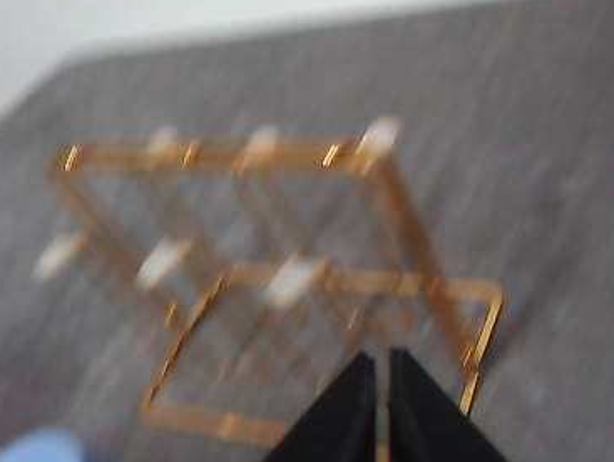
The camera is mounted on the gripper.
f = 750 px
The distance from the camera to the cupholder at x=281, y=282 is 31.2 centimeters.
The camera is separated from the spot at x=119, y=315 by 61.8 centimeters.
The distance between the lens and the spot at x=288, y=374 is 49.8 centimeters.
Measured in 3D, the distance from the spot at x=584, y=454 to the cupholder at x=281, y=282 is 18.6 centimeters.
